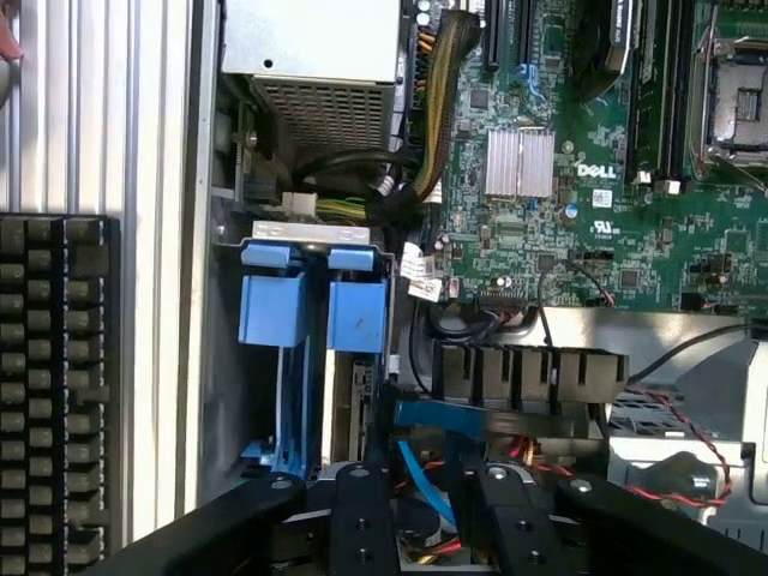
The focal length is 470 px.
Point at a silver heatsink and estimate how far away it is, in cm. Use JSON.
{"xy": [521, 155], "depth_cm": 31.0}
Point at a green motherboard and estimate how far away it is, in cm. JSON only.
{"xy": [667, 251], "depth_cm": 32.2}
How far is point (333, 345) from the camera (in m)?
0.179
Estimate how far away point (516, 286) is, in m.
0.321
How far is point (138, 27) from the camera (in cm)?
33.3
